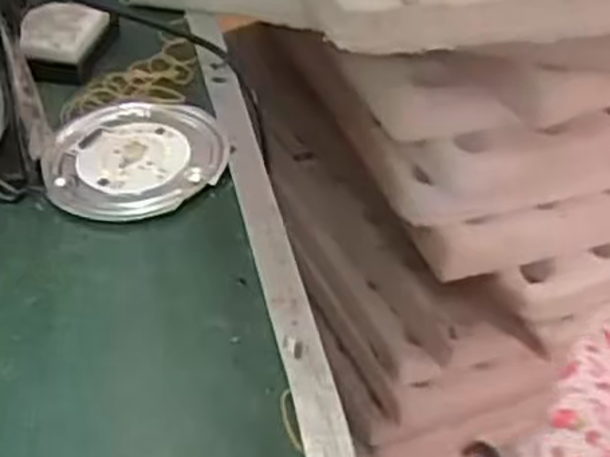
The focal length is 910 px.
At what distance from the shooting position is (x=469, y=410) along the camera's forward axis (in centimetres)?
91.7

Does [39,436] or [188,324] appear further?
[188,324]

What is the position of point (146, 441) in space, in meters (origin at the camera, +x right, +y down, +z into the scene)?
(-0.066, 0.089, 0.378)

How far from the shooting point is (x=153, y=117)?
1.796ft

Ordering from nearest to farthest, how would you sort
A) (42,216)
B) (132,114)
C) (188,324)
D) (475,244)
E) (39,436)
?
(39,436) → (188,324) → (42,216) → (132,114) → (475,244)

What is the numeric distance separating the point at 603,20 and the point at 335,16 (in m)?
0.16

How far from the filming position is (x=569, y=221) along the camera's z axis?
75.5 cm

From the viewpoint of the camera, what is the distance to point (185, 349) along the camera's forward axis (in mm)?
418

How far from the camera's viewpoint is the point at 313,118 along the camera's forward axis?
3.109ft

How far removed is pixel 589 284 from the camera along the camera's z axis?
29.96 inches

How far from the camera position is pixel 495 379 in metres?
0.89

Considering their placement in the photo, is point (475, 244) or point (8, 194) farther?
point (475, 244)

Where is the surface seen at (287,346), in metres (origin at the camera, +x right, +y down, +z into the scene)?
(-0.008, 0.053, 0.411)

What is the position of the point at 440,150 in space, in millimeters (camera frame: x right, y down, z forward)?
(98, -57, 684)

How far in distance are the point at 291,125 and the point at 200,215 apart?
19.76 inches

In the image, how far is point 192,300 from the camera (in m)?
0.44

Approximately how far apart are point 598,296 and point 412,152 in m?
0.21

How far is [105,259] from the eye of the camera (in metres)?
0.46

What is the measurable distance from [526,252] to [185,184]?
351mm

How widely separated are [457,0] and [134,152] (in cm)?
20.6

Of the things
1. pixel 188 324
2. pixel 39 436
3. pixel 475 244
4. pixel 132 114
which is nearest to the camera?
pixel 39 436

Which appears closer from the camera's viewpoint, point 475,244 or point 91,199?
point 91,199

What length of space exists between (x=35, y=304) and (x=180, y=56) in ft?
0.76
